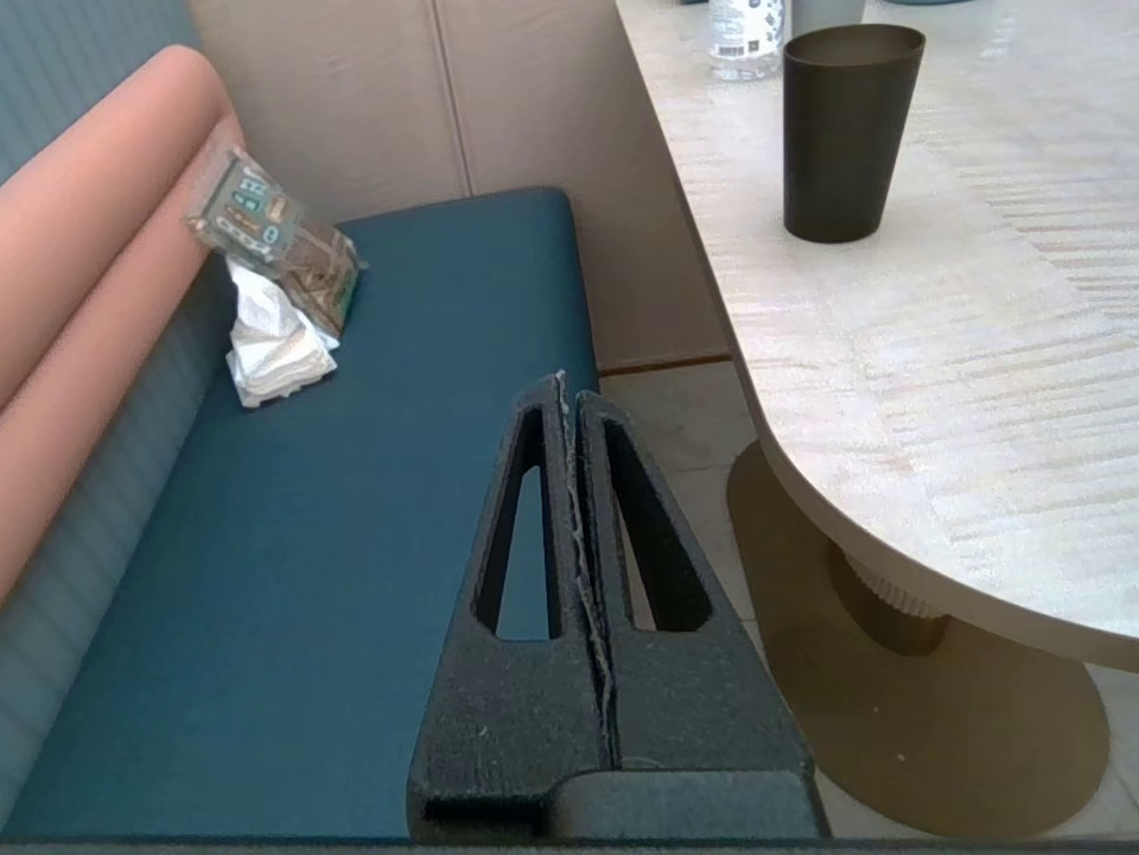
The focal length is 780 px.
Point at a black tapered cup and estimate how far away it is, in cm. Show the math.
Position in the image: (857, 144)
Endpoints: (784, 133), (902, 133)
Apparent size = 902 - 784 = 118 px
Real size ≈ 6.6 cm
Distance = focal length · real size / apparent size = 780 · 6.6 / 118 = 43.6 cm
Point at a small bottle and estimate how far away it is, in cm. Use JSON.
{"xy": [746, 33], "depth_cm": 73.0}
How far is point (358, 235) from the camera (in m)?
1.294
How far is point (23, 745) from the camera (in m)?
0.622
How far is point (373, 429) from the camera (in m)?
0.891
